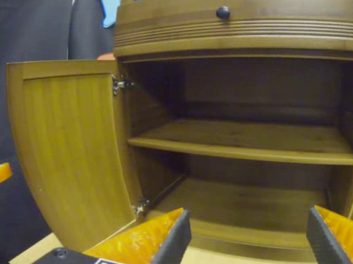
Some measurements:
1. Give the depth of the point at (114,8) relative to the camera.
950mm.
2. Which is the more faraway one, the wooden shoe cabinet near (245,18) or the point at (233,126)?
The point at (233,126).
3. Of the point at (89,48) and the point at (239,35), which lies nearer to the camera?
The point at (239,35).
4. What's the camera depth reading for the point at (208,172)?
897mm.
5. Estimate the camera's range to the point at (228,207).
703mm.
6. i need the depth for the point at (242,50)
384mm.
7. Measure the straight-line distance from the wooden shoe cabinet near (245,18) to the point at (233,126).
384mm.
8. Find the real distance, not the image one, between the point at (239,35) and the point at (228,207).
580mm.
